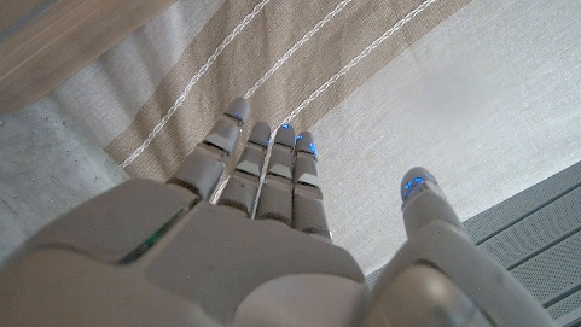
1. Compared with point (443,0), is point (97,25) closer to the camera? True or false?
True
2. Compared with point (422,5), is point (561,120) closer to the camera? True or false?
False
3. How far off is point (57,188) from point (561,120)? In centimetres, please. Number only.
118.9
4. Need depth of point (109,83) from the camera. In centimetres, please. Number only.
61.6
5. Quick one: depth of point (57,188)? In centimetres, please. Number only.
58.9
